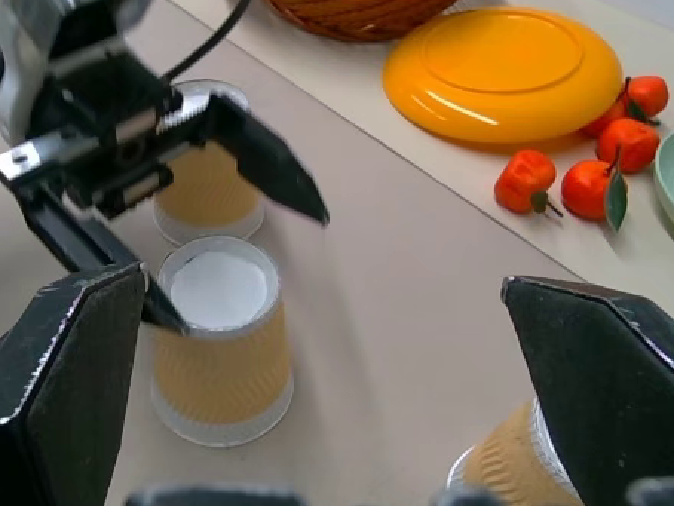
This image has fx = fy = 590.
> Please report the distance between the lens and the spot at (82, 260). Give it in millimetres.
around 218 mm
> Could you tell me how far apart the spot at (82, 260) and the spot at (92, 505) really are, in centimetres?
around 16.5 cm
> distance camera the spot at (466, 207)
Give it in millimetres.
around 420 mm
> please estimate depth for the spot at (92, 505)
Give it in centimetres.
around 7.0 cm
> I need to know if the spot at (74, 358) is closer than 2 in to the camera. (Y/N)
N
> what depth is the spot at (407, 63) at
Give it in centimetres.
around 50.0 cm
